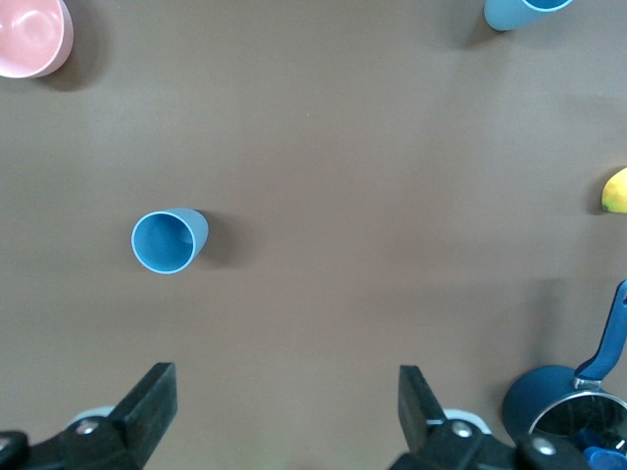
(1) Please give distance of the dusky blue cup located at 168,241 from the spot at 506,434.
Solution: around 0.633 m
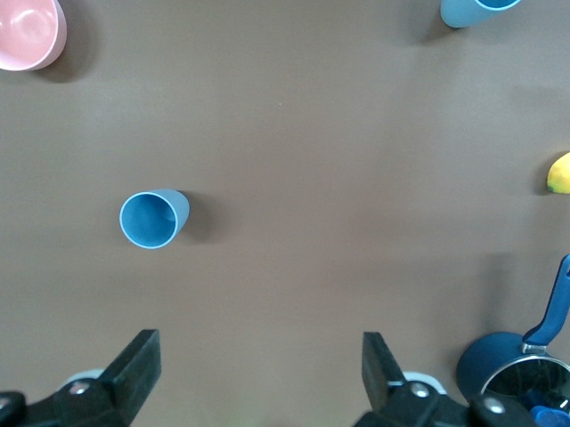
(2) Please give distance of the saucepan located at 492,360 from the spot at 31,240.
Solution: around 0.789 m
